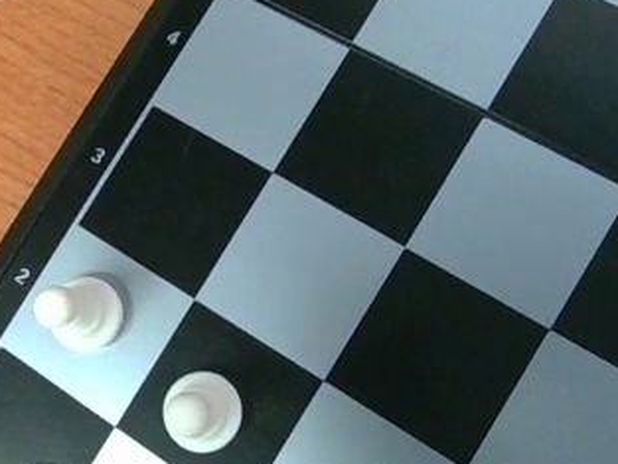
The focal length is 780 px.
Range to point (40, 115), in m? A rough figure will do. approx. 0.19 m
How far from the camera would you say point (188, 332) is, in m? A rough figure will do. approx. 0.16 m
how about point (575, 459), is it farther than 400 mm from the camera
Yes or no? no
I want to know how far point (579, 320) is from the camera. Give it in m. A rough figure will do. approx. 0.16 m
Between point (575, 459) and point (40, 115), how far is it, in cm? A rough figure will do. approx. 14 cm
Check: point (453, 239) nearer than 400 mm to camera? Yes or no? yes
